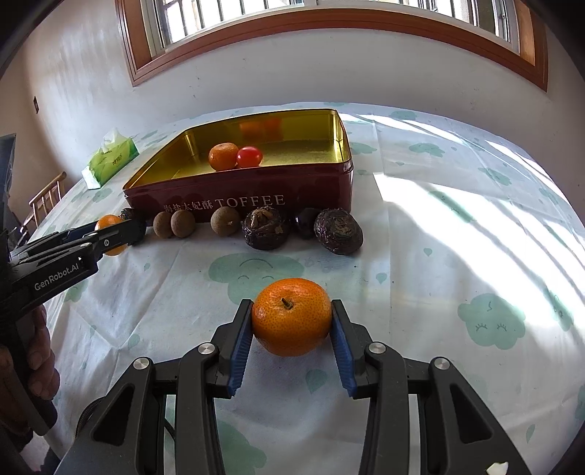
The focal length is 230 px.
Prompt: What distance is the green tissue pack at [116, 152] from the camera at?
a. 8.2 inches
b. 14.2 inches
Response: b.

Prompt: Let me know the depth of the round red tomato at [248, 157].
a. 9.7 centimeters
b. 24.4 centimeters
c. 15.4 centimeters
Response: b.

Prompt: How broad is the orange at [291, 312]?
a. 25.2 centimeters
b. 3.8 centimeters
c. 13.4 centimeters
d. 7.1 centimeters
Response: b.

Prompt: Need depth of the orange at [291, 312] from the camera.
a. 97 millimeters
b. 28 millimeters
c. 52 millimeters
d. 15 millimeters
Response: a.

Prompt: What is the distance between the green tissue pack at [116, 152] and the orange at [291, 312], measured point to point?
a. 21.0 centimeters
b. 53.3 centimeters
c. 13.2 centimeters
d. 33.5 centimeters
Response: b.

